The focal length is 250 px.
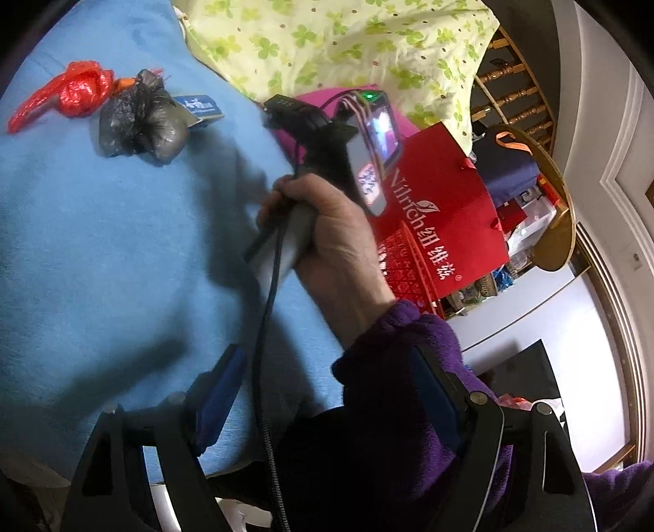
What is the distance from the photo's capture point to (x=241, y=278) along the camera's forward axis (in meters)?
0.223

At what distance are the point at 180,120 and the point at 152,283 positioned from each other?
16.2cm

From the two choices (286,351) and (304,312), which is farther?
(304,312)

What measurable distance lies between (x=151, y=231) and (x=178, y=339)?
3.33 inches

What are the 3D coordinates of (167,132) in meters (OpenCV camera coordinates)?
(-0.141, -0.132, 0.161)

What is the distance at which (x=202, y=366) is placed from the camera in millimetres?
148

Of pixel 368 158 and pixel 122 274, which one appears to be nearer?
pixel 122 274

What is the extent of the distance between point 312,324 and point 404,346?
148mm

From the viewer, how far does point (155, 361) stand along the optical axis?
0.120 metres

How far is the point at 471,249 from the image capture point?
44.4 cm

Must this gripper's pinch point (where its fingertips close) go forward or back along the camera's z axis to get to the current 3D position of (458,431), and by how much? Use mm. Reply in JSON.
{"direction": "back", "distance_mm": 69}

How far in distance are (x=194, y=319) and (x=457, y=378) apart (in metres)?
0.164

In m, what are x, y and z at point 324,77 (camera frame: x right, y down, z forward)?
(-0.008, -0.739, 0.695)

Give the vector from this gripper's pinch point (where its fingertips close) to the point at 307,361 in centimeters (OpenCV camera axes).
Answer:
(-1.9, 5.0, 12.4)

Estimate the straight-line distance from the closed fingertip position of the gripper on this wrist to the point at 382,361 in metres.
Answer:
0.058

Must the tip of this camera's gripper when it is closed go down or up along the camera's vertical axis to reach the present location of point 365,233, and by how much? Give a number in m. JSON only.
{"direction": "up", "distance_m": 0.072}

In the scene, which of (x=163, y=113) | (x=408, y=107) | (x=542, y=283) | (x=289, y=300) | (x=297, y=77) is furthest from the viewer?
(x=542, y=283)

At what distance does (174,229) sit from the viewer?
0.176 metres

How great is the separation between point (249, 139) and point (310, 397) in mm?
441

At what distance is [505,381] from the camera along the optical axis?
1861mm

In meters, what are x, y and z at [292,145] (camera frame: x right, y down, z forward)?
(-0.082, -0.324, 0.533)

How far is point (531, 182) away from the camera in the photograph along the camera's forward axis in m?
0.692

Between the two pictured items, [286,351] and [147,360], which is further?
[286,351]

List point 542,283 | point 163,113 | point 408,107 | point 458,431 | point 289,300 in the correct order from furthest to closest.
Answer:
point 542,283, point 408,107, point 289,300, point 163,113, point 458,431

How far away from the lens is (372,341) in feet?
0.572

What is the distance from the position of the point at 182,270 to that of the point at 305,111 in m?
0.168

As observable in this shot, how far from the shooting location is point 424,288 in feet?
1.537
